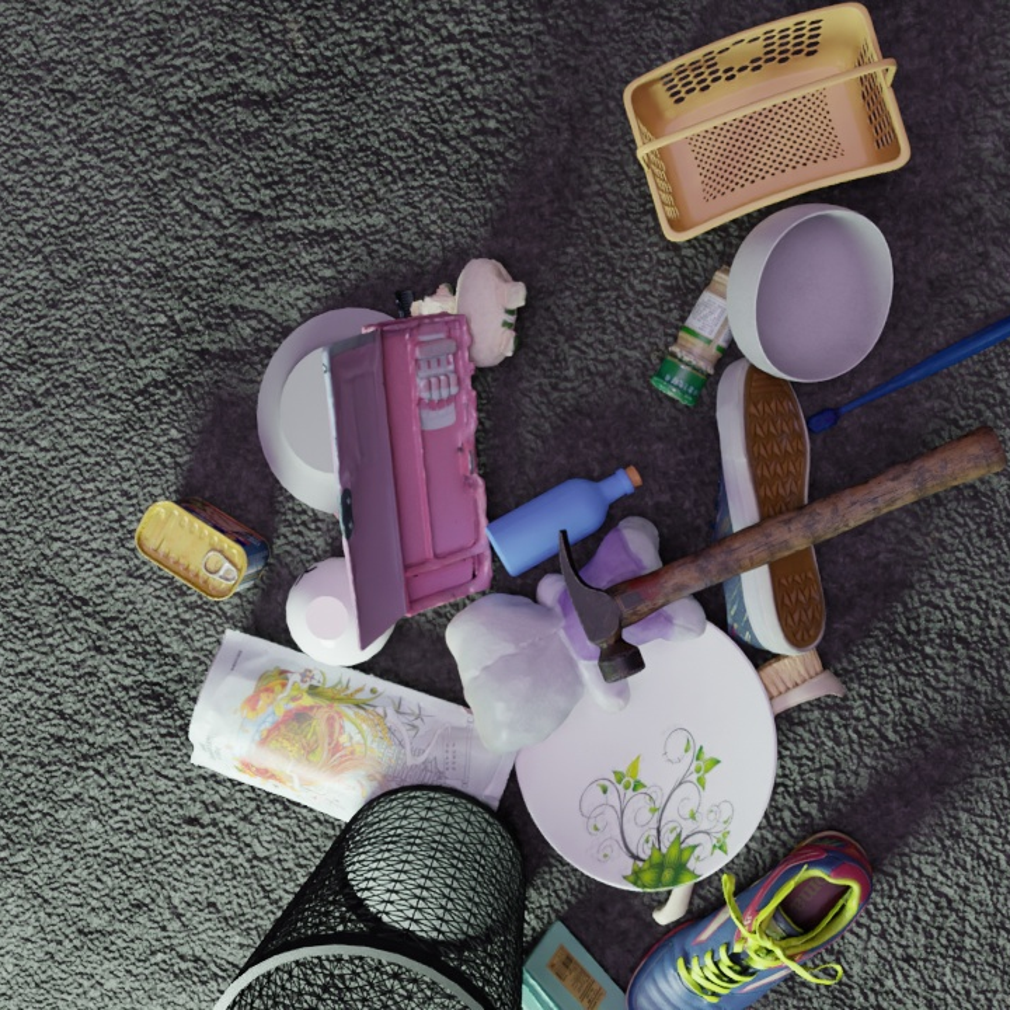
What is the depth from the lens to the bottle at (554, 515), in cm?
104.4
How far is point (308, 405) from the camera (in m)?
1.06
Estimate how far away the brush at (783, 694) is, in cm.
104.6
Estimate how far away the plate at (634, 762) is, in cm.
104.8
